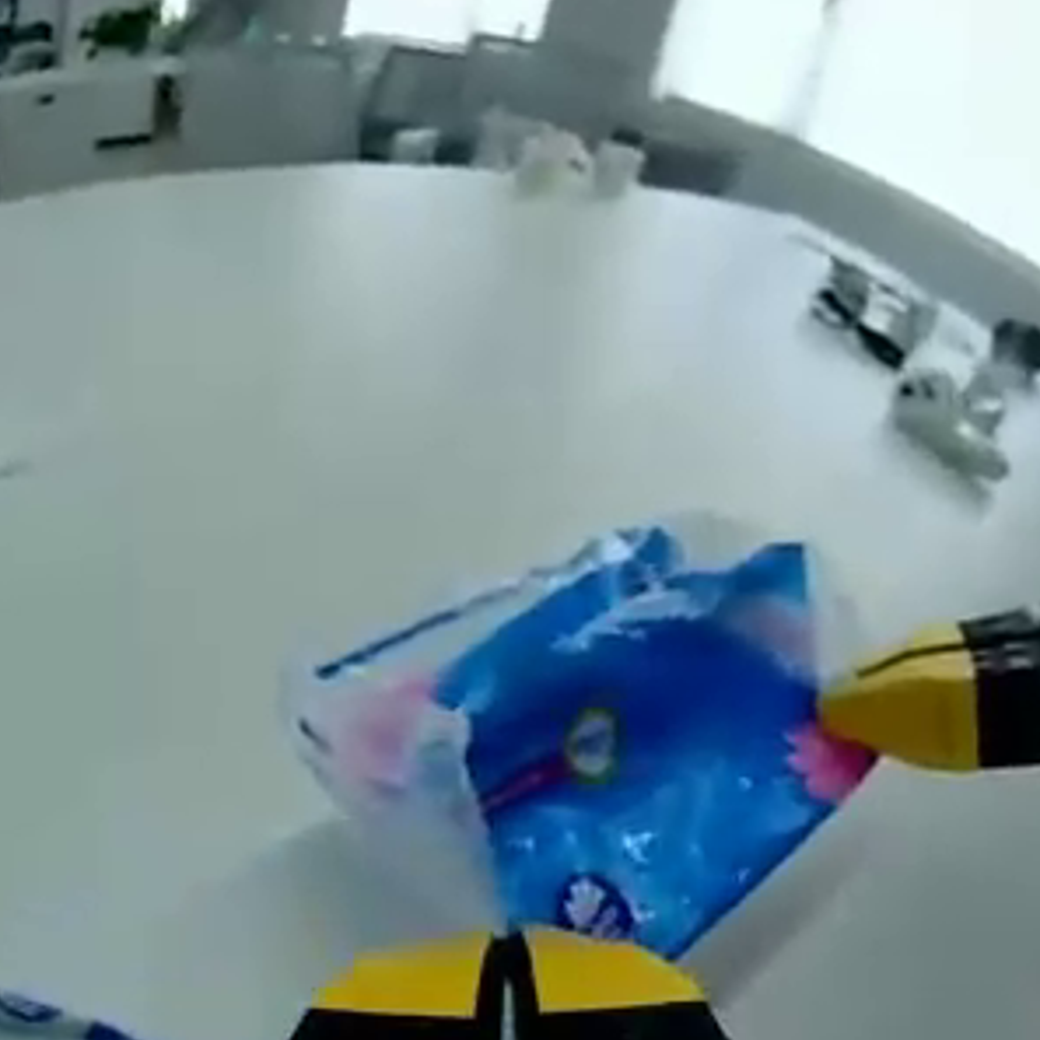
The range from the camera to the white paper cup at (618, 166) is 38.2 inches.
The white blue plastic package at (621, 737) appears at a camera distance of 6.5 inches.
